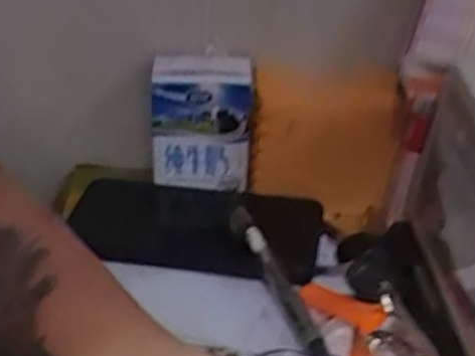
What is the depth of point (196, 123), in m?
0.454
